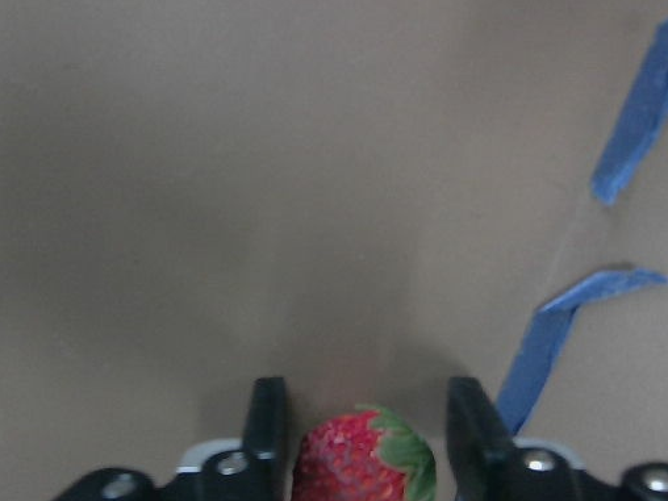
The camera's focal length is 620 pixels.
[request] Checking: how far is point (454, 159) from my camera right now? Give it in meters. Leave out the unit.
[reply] 0.136
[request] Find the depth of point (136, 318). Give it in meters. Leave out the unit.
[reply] 0.149
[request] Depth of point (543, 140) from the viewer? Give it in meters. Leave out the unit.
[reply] 0.135
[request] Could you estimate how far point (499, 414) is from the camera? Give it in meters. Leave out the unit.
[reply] 0.134
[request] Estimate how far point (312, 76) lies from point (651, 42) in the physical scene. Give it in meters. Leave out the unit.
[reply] 0.070
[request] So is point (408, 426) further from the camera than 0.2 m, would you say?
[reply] No
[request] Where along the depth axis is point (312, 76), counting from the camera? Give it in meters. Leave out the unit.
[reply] 0.132
